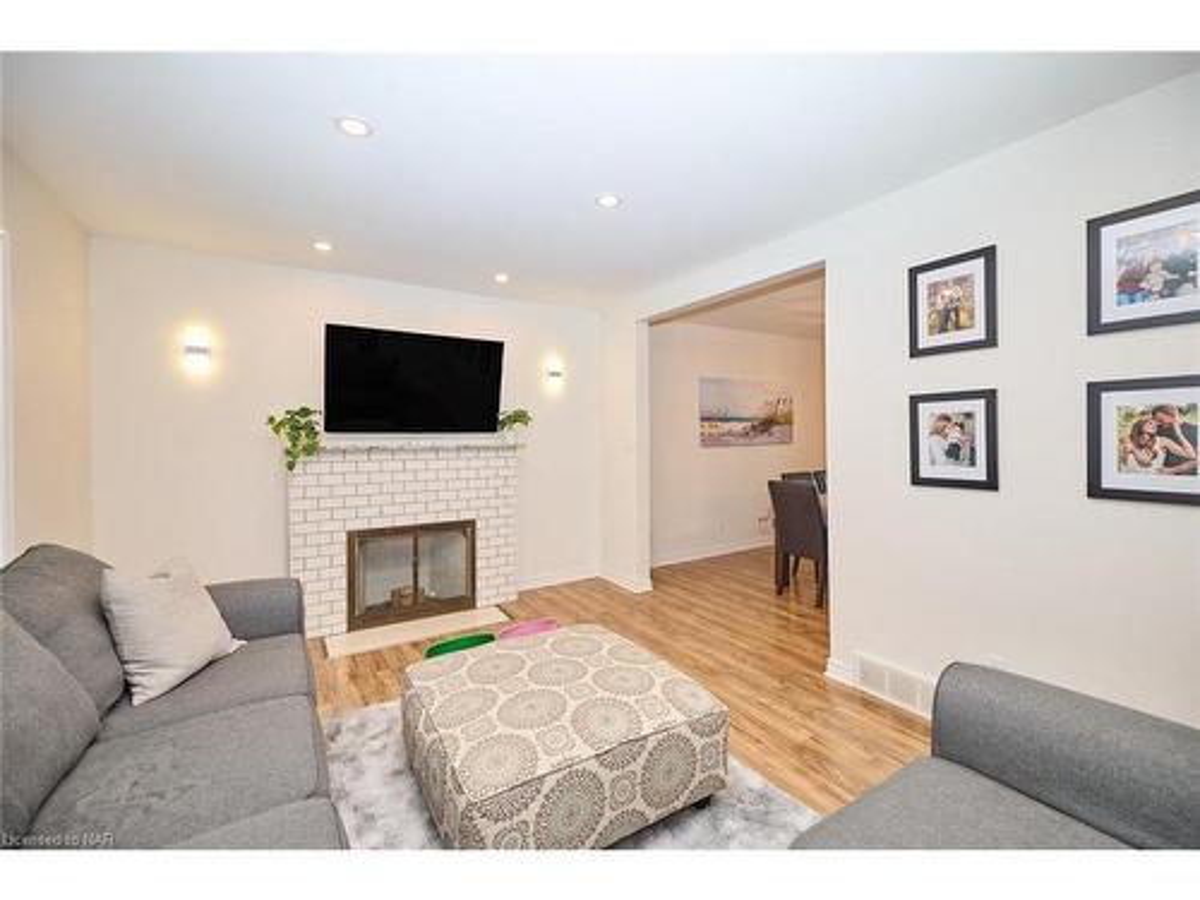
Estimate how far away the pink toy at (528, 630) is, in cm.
253.3
